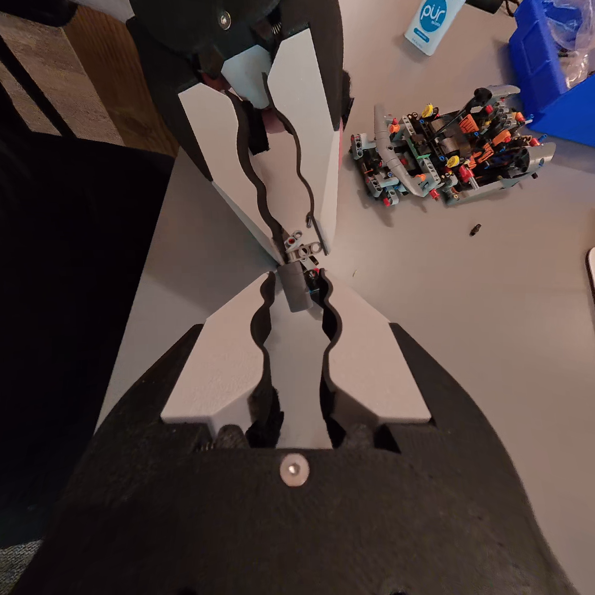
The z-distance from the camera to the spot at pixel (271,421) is twenty centimetres.
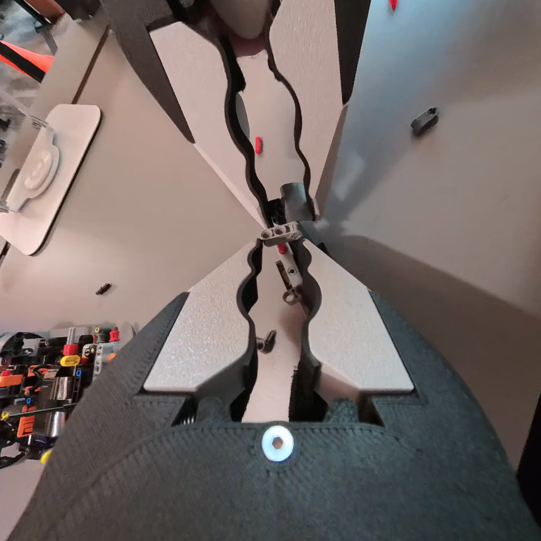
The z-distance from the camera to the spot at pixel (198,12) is ten centimetres.
